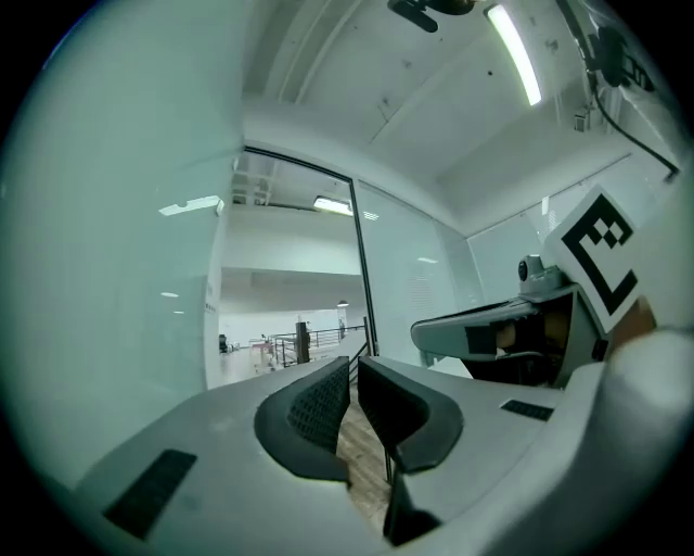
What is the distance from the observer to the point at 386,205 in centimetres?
147.3

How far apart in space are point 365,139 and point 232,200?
2368mm

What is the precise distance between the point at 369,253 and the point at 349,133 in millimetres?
1650

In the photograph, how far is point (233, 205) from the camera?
2406 millimetres

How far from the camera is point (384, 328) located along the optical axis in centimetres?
102.7

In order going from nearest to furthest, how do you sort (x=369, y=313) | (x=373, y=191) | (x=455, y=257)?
1. (x=369, y=313)
2. (x=373, y=191)
3. (x=455, y=257)

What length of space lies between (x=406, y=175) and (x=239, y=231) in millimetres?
2734

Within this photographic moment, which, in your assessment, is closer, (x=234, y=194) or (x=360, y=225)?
(x=360, y=225)

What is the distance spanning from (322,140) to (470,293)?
8.681ft

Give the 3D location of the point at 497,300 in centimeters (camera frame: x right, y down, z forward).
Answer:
(255.5, 40.3, 227.0)

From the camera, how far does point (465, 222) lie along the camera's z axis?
268.9 centimetres

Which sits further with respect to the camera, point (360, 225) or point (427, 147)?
point (427, 147)

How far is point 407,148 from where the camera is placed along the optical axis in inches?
89.17

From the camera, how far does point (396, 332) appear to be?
107.4cm

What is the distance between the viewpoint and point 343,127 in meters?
1.574

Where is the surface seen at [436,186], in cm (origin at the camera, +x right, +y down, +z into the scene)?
(165.7, -174.5, 269.7)

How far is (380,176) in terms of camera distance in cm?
158.9
